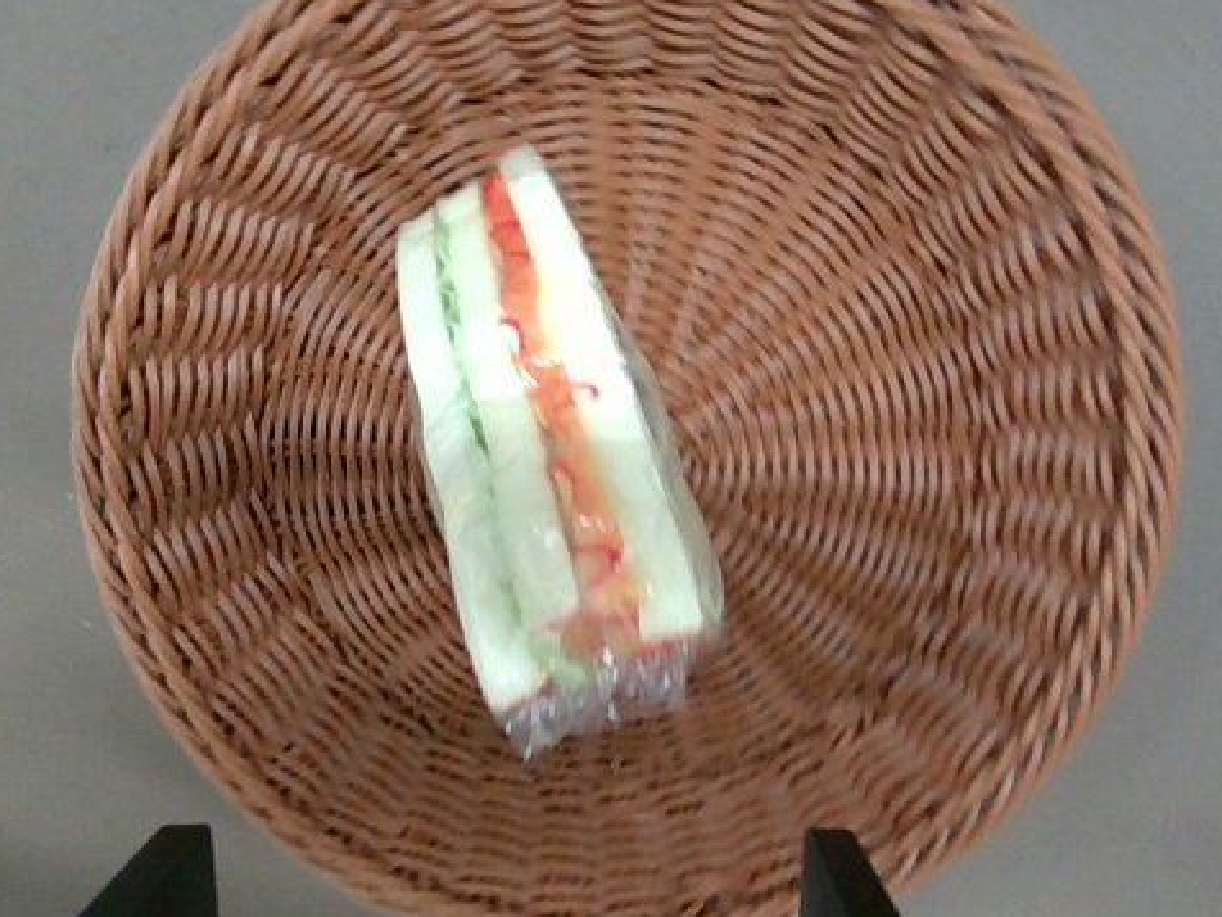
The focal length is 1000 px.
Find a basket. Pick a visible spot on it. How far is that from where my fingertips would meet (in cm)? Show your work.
Where the fingertips would meet: at (516, 843), depth ≈ 16.3 cm
Basket: at (892, 409), depth ≈ 29.4 cm
Forward = object depth - fingertip depth = 29.4 - 16.3 = 13.1 cm
Right of the fingertips ≈ 10.1 cm
Down from the fingertips ≈ -8.6 cm
Total distance = √(forward² + right² + down²) = √(13.1² + 10.1² + (-8.6)²) = 18.6 cm
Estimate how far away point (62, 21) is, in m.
0.29
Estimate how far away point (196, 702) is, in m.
0.28
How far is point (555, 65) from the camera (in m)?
0.28
